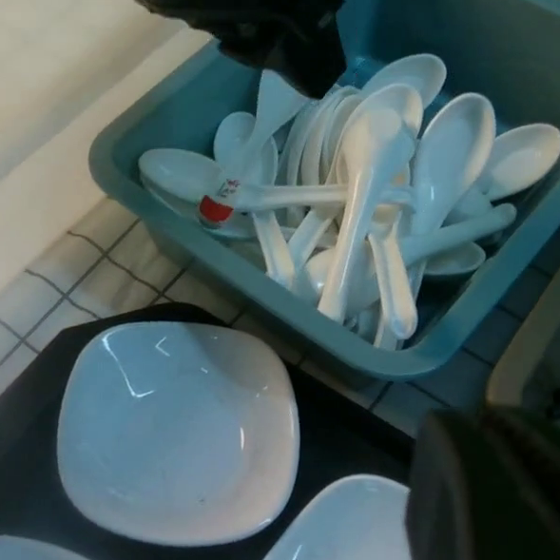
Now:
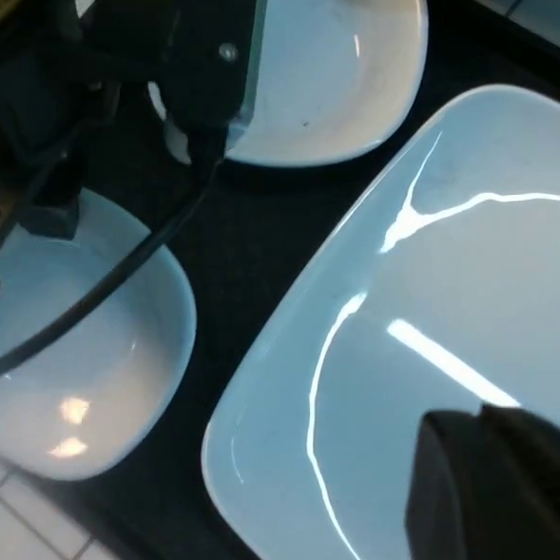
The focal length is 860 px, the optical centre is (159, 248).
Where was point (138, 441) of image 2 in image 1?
out of view
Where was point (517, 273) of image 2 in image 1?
out of view
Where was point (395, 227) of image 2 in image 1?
out of view
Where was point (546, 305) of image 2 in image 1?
out of view
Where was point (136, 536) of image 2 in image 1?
out of view
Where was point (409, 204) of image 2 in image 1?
out of view
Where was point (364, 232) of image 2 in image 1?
out of view
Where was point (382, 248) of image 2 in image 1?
out of view
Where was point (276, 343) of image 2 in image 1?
out of view
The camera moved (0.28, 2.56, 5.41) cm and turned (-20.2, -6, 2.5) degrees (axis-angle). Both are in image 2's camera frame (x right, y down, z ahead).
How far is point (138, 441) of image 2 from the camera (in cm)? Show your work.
In image 1: out of view, so can't triangulate
Depth ≈ 38.3 cm
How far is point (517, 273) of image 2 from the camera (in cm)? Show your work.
In image 1: out of view, so can't triangulate
Depth ≈ 37.9 cm
